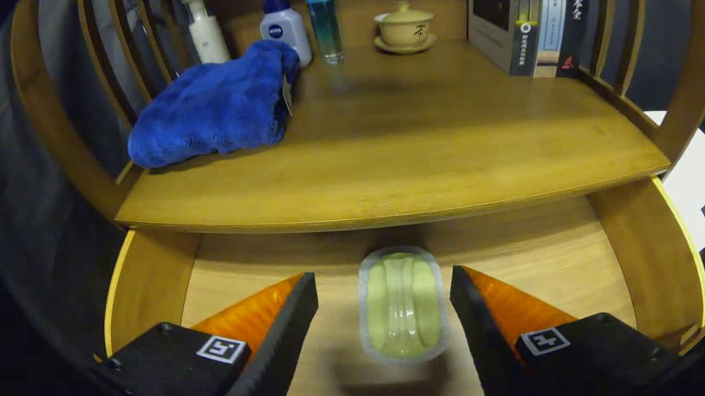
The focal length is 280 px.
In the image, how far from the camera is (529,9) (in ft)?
0.612

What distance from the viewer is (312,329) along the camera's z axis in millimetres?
241

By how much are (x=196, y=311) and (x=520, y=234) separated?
1.212 feet

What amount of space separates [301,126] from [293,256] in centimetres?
15.6

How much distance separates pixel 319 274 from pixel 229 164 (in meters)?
0.149

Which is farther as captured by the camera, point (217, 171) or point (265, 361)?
point (217, 171)

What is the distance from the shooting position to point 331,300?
259mm

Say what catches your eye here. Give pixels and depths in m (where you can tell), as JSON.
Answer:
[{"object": "saucer", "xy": [407, 49], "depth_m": 0.327}, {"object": "white pump bottle", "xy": [205, 29], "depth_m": 0.281}, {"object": "blue cap", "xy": [275, 3], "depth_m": 0.270}, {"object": "wooden table", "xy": [426, 145], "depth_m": 0.205}, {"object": "slim clear blue bottle", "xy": [323, 22]}, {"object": "clear wrapper", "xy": [402, 306]}]

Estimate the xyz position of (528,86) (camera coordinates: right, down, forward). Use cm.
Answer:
(19.2, -13.7, 24.4)

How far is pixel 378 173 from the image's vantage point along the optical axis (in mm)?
192

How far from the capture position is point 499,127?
204mm

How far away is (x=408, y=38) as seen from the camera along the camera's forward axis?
0.308 meters

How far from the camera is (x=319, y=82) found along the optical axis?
1.027 ft

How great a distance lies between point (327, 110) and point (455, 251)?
0.205 meters

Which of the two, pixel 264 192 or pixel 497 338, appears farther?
pixel 264 192

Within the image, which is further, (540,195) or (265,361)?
(540,195)

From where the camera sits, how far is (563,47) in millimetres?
212

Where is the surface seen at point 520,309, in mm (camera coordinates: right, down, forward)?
(65, 55, 92)
